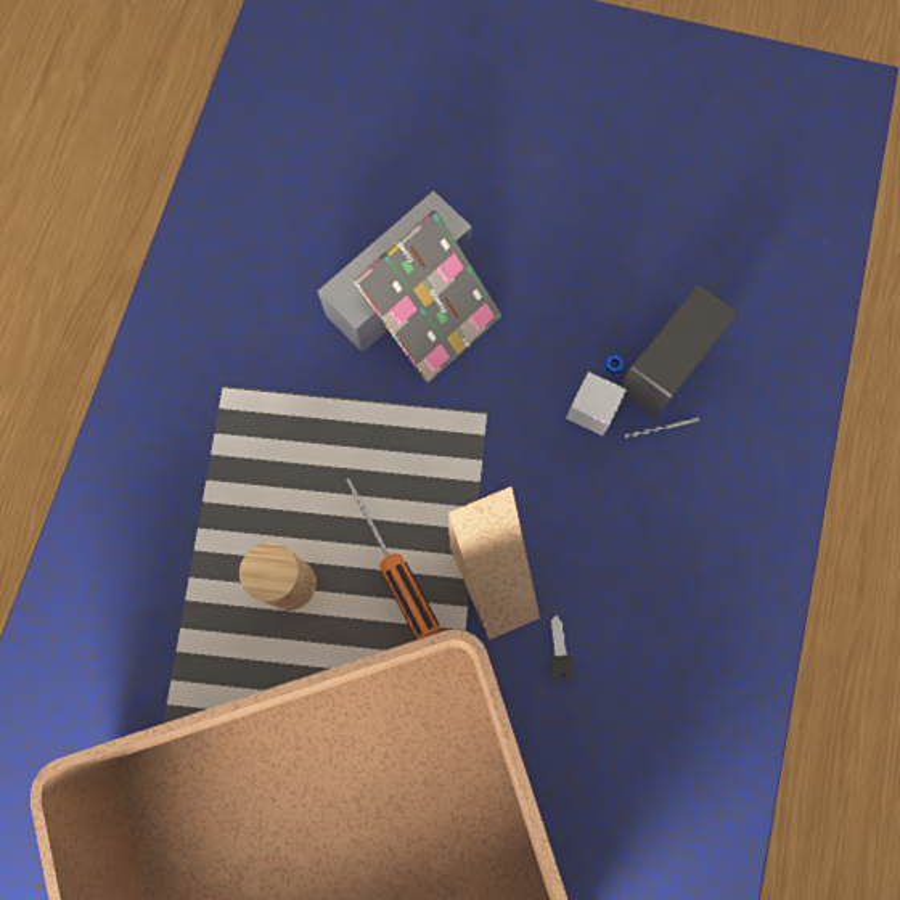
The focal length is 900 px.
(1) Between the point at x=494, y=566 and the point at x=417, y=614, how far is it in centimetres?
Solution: 9.0 cm
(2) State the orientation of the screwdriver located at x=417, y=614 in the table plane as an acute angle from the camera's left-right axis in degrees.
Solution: 62°
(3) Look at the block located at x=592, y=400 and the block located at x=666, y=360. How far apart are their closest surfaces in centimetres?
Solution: 0.7 cm
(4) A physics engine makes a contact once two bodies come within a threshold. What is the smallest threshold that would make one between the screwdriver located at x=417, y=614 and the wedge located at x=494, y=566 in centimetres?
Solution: 3.1 cm
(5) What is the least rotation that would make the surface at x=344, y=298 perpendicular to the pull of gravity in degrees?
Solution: 0°
